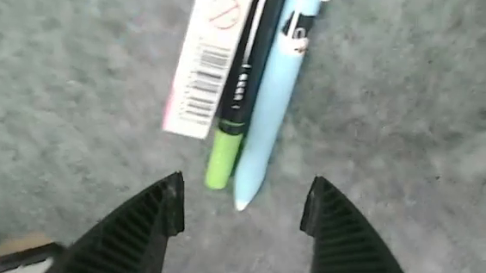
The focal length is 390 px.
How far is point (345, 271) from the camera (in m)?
0.088
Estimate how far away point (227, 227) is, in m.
0.172
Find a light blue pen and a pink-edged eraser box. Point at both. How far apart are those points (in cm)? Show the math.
Light blue pen: at (288, 65), depth ≈ 12.8 cm
Pink-edged eraser box: at (209, 58), depth ≈ 12.1 cm
Gap across the image ≈ 2.6 cm
Depth gap = 12.8 - 12.1 = 0.7 cm
Total distance = sqrt(gap across the image^2 + depth gap^2) = sqrt(2.6^2 + 0.7^2) = 2.7 cm
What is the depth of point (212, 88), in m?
0.126
